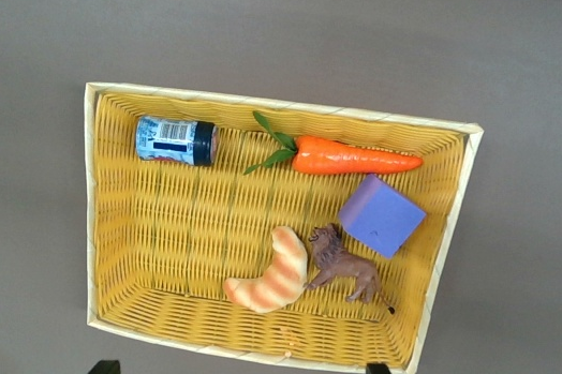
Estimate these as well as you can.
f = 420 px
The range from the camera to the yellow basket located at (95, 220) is 44.6 cm.
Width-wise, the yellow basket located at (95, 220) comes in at 37.9 cm.
